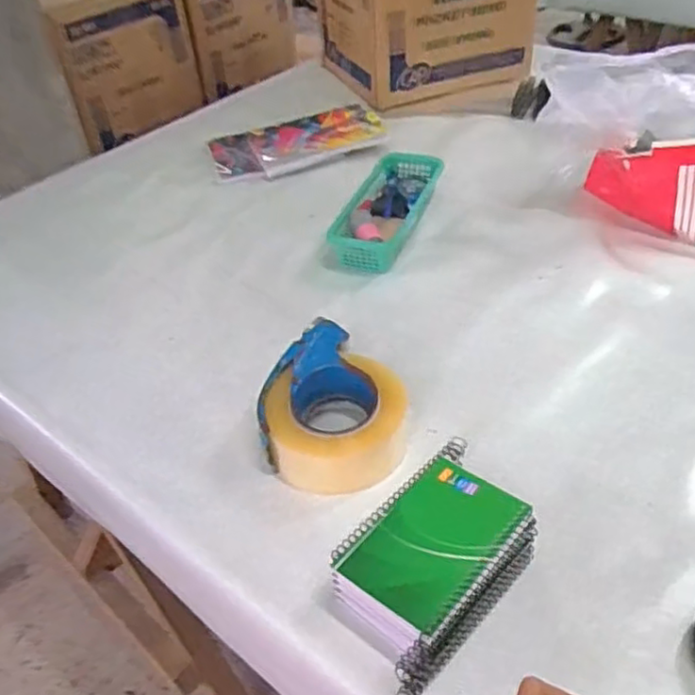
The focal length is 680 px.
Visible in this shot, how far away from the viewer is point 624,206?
84.1 cm

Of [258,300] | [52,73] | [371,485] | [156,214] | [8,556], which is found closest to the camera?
[371,485]

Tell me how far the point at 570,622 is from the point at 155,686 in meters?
0.942

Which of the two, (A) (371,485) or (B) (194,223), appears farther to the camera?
(B) (194,223)

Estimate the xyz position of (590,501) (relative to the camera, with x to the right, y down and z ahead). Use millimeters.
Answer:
(196, 124, 540)

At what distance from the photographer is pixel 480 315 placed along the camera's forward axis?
0.714 m

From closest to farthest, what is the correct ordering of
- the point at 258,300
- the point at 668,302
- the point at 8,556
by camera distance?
the point at 668,302 → the point at 258,300 → the point at 8,556

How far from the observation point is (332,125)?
3.400 ft

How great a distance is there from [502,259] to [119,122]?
756 millimetres

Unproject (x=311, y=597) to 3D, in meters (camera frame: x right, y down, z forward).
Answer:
(-0.027, 0.188, 0.494)

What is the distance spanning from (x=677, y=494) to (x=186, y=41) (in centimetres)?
111.2

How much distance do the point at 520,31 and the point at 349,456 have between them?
835mm

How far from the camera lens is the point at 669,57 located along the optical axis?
31.93 inches

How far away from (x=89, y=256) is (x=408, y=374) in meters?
0.435

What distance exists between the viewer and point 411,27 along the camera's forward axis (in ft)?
3.455

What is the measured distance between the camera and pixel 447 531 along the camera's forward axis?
18.88 inches

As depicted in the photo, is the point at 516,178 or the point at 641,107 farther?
the point at 516,178

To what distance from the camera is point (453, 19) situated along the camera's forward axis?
106.6 cm

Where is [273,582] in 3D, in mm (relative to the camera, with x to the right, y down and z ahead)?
(-56, 178, 498)

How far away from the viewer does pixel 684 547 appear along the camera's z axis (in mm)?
498

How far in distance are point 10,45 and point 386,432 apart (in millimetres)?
818

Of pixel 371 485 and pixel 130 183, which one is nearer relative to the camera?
pixel 371 485

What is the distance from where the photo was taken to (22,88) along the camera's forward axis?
1007mm
